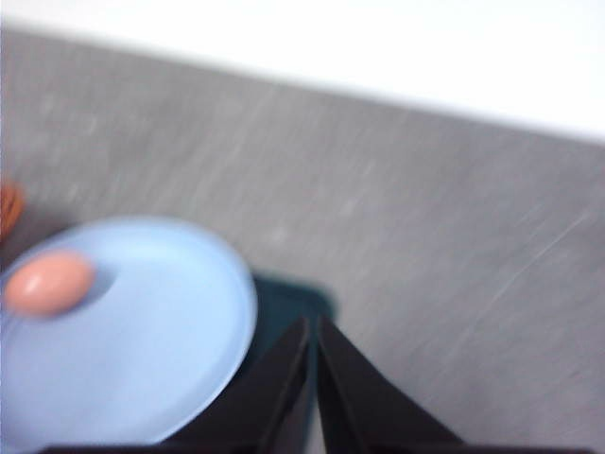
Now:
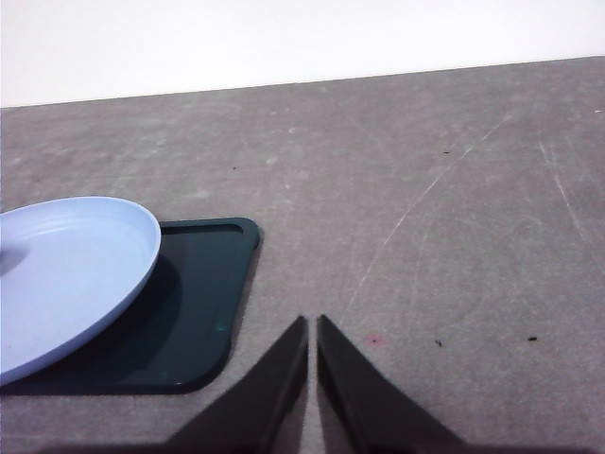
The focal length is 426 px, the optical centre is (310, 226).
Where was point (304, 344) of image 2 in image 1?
on the gripper
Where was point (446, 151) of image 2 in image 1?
[517, 250]
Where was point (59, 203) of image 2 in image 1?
[151, 222]
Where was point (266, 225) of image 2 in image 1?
[339, 297]
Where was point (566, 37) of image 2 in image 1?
out of view
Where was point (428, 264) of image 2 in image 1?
[488, 396]
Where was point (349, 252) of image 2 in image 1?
[416, 357]
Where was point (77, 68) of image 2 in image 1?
[160, 21]
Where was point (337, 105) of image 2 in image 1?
[416, 147]
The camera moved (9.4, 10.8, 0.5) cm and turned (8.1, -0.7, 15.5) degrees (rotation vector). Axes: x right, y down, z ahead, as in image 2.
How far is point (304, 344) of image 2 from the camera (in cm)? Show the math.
Same point in image 1: it moves with the camera, so can't triangulate
Depth by eye ≈ 10.4 cm
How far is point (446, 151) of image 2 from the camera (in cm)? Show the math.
Same point in image 1: (517, 250)
Lens distortion: small
Without the rotation = (517, 250) rotated by (-8.1, 0.7, -15.5) degrees = (532, 253)
Parallax in y = 253 − 151 = 102 px
Pixels from centre = 253 − 226 = 27 px
Depth = (focal length × move down − pixels from centre × move ahead) ÷ parallax = (426 × 10.8 − 27 × 0.5) ÷ 102 = (4600.8 − 13.5) ÷ 102 = 4587.3 ÷ 102 = 45.0 cm
